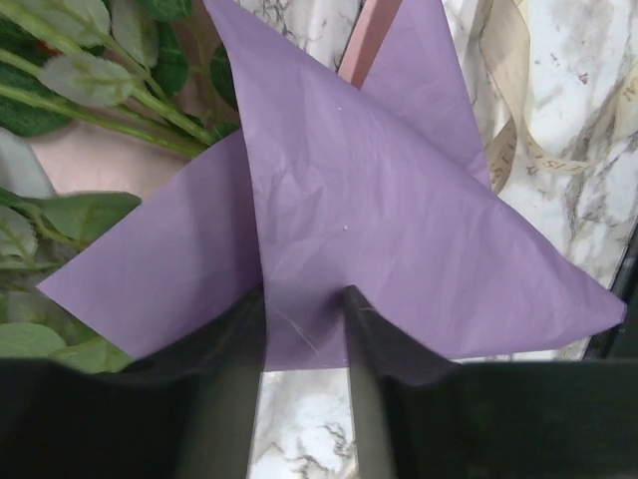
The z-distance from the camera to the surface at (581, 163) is 0.242 meters.
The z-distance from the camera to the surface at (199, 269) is 0.144 meters.
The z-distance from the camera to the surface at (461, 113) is 0.205 meters.
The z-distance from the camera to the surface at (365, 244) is 0.149 meters.
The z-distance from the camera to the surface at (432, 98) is 0.197 meters.
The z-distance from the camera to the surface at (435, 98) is 0.197 meters.
